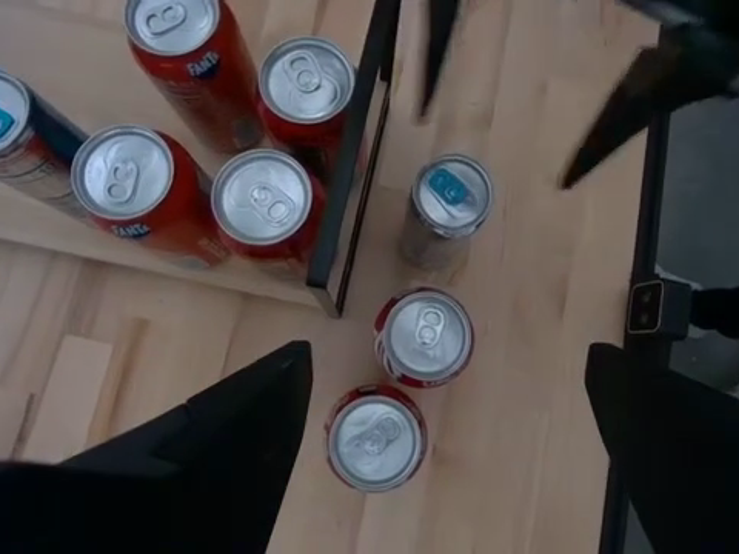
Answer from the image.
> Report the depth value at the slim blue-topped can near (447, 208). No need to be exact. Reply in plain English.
The camera sees the slim blue-topped can near (447, 208) at a depth of 32 cm.
